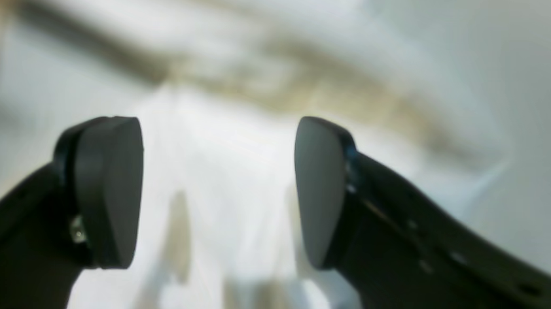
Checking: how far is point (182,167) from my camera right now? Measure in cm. Approximately 22.9 cm
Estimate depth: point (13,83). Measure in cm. Approximately 25.3 cm
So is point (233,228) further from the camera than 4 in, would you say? Yes
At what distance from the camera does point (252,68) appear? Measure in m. Approximately 0.238 m
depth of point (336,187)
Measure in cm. Approximately 8.7 cm
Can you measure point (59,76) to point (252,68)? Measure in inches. Approximately 5.7 in
